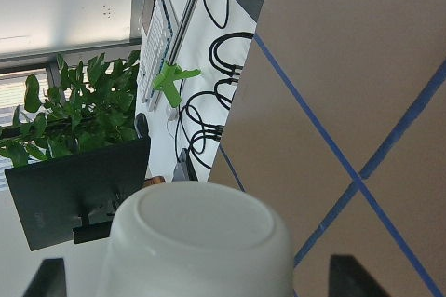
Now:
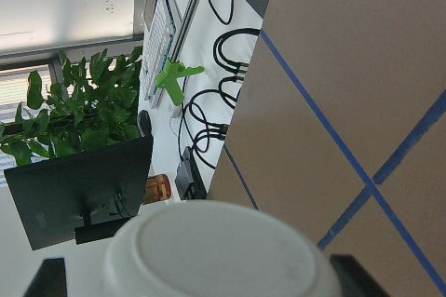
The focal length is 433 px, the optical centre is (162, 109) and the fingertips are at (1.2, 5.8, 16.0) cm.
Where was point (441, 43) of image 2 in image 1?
[422, 44]
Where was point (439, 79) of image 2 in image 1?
[419, 78]
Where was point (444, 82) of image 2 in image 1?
[424, 80]
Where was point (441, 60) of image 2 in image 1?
[422, 60]
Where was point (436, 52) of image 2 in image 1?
[417, 53]
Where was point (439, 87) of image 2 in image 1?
[419, 85]
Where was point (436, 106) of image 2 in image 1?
[416, 104]
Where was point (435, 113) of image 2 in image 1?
[415, 110]
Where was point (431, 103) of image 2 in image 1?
[412, 101]
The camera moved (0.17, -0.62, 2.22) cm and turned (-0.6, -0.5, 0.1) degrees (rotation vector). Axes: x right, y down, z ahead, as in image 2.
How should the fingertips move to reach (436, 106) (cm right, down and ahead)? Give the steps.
Same point in image 1: (416, 104)
Lens distortion: small
With the camera's turn undone = (416, 104) rotated by (0.6, 0.5, -0.1) degrees = (421, 99)
Shift in x = 421 − 436 = -15 px
Pixels from centre = 421 − 162 = 259 px
Depth = (focal length × move right − pixels from centre × move ahead) ÷ shift = (433 × 0.17 − 259 × 2.22) ÷ (-15) = (73.61 − 574.98) ÷ (-15) = -501.37 ÷ (-15) = 33.4 cm
Right of the camera = (x − centre x) × depth ÷ focal length = (436 − 162) × 33.4 ÷ 433 = 21.1 cm
Down from the camera = (y − centre y) × depth ÷ focal length = (106 − 109) × 33.4 ÷ 433 = -0.2 cm
Offset = (right, down, depth) − fingertips = (21.1, -0.2, 33.4) − (1.2, 5.8, 16.0) = (19.9, -6.0, 17.4) cm
Is that point where the fingertips would close? no
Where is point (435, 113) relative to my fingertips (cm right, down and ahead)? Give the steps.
Same point in image 1: (415, 110)
Lens distortion: small
With the camera's turn undone = (415, 110) rotated by (0.6, 0.5, -0.1) degrees = (420, 105)
Shift in x = 420 − 435 = -15 px
Pixels from centre = 420 − 162 = 258 px
Depth = (focal length × move right − pixels from centre × move ahead) ÷ shift = (433 × 0.17 − 258 × 2.22) ÷ (-15) = (73.61 − 572.76) ÷ (-15) = -499.15 ÷ (-15) = 33.3 cm
Right of the camera ≈ 21.1 cm
Down from the camera ≈ 0.2 cm
Offset = (right, down, depth) − fingertips = (21.1, 0.2, 33.3) − (1.2, 5.8, 16.0) = (19.9, -5.6, 17.3) cm
Is that point where the fingertips would close? no
